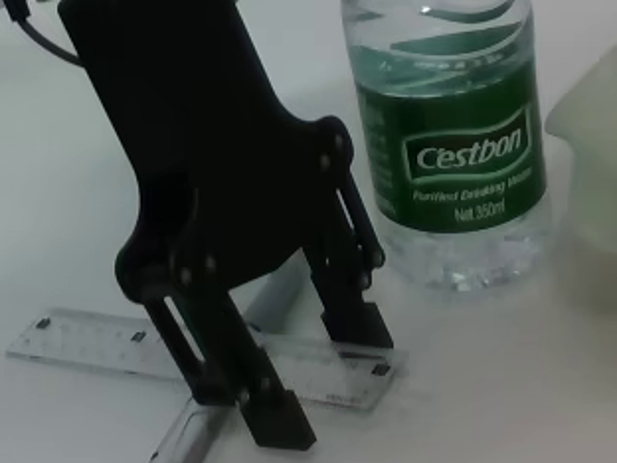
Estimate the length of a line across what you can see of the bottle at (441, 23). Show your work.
Physical span ~ 5.8 cm
Edge pixels: (347, 37), (531, 11)
Span in pixels = sqrt((531 - 347)**2 + (37 - 11)**2) = 186 px
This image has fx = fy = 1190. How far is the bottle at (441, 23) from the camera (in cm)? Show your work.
Distance = focal length * physical span / span in pixels = 1190 * 5.8 / 186 = 37.1 cm
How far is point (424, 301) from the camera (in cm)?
42.9
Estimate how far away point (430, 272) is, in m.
0.43
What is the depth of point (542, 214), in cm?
42.0
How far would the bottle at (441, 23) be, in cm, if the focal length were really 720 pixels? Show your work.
Distance = focal length * physical span / span in pixels = 720 * 5.8 / 186 = 22.5 cm
